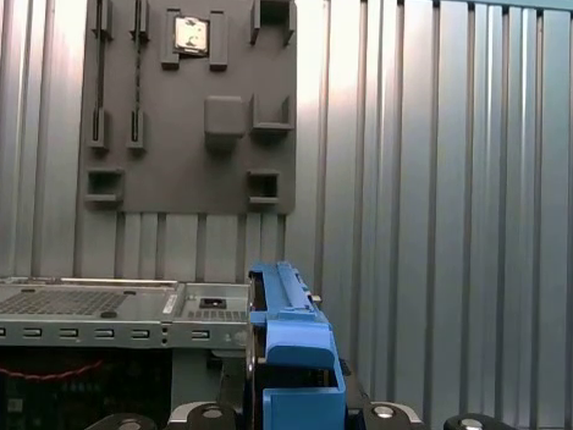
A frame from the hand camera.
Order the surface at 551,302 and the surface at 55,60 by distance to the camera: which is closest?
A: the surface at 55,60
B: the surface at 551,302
A: the surface at 55,60
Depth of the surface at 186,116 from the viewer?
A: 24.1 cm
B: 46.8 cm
B: 46.8 cm
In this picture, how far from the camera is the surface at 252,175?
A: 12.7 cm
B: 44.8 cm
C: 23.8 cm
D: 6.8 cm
B: 44.8 cm
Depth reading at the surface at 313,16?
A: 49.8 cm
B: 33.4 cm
A: 49.8 cm
